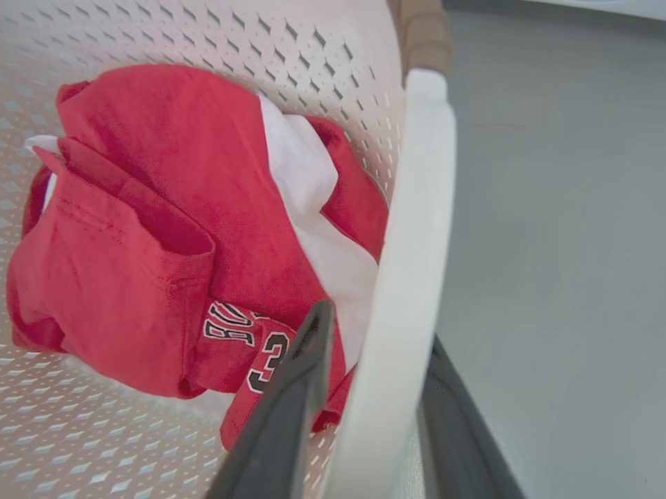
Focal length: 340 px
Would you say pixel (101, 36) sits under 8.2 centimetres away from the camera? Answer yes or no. No.
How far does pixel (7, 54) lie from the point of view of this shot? 18.3 centimetres.
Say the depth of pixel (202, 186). 17.2 centimetres.
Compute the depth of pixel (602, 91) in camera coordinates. 19.7 centimetres.
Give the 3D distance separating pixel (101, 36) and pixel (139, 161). 6.3 centimetres.
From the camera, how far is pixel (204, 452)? 20.0 centimetres.
